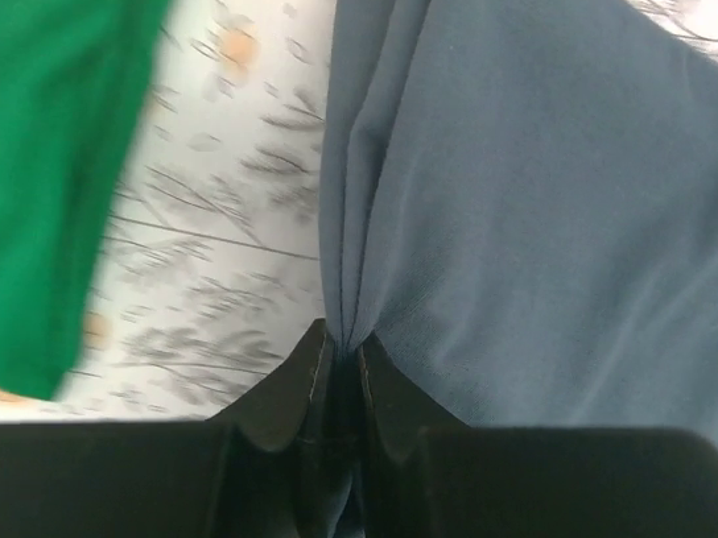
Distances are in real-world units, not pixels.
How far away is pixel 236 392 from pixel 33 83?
0.14m

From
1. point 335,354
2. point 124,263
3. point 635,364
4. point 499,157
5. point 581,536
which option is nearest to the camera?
point 581,536

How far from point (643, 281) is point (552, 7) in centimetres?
9.8

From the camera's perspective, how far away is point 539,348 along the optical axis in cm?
18.6

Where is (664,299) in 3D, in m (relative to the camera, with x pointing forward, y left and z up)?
(0.184, -0.108, -0.011)

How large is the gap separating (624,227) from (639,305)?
0.093 feet

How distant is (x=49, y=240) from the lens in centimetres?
18.6

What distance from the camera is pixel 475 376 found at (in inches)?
7.13

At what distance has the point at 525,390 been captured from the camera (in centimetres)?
18.8

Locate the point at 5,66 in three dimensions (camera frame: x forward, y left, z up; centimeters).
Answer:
(17.4, 12.2, 7.0)

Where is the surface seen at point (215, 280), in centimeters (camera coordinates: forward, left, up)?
(21.2, 5.9, -0.5)

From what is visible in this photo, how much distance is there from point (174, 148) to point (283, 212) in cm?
5.1

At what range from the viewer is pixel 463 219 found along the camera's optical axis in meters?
0.17

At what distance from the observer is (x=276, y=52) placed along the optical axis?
19.6 centimetres

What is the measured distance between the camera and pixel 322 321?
0.15 metres

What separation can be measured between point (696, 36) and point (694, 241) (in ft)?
0.24

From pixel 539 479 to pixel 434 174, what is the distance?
13.4cm

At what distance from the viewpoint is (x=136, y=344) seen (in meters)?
0.22

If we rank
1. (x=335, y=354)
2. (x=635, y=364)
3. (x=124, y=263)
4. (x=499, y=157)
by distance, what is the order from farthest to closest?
(x=124, y=263)
(x=635, y=364)
(x=499, y=157)
(x=335, y=354)

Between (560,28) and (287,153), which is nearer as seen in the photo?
(560,28)

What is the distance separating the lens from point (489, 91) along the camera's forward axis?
6.51 inches

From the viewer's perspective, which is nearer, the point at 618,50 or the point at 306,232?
the point at 618,50
